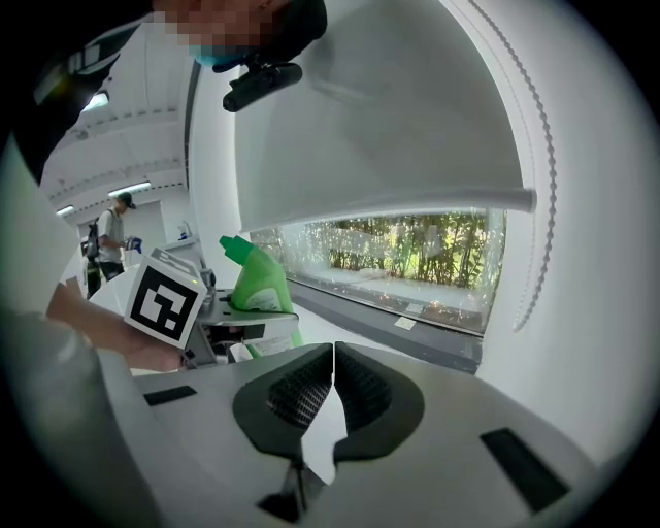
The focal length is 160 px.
Tell me which of pixel (x=329, y=241) and pixel (x=462, y=352) sits nearer to the lens. Answer: pixel (x=462, y=352)
distance camera pixel (x=468, y=296) Answer: 29 centimeters
What is the distance between the camera and pixel (x=236, y=324)? Answer: 14 centimeters
Range to pixel (x=224, y=295)? Answer: 19 centimeters
Estimate how far from the lens pixel (x=332, y=135) is. Answer: 19 centimeters
At what distance from the camera does pixel (x=318, y=212) appear? Answer: 24 centimeters
Find the distance between pixel (x=332, y=135) and pixel (x=468, y=296). Answer: 42 centimeters
